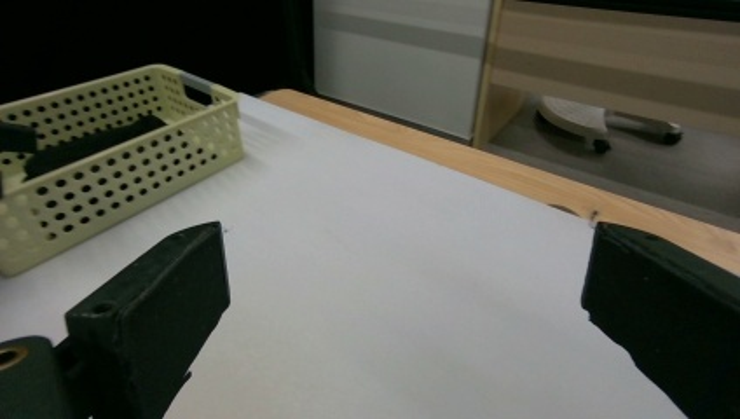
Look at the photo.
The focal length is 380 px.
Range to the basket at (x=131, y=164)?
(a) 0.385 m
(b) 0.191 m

a

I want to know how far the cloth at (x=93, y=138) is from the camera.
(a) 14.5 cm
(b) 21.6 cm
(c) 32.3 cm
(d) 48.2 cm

d

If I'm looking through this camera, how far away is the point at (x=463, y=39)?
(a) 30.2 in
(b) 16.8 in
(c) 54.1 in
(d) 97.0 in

c

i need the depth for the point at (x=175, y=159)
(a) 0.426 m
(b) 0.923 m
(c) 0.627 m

a

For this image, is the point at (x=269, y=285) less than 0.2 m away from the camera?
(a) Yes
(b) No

b

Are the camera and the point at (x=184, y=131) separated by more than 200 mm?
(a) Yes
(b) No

a

